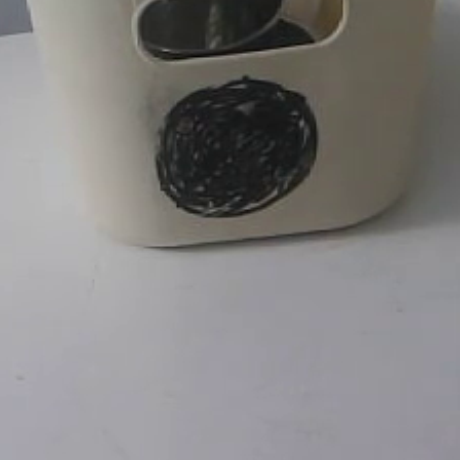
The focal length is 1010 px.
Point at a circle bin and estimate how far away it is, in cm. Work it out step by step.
Pixel: (241, 140)
Opposite edges: (44, 65), (424, 65)
Size in the image = 424 - 44 = 380 px
Physical size ~ 15.3 cm
Depth = focal length * physical size / size in the image = 1010 * 15.3 / 380 = 40.7 cm
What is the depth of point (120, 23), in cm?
37.5
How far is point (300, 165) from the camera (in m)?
0.418
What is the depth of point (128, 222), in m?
0.446
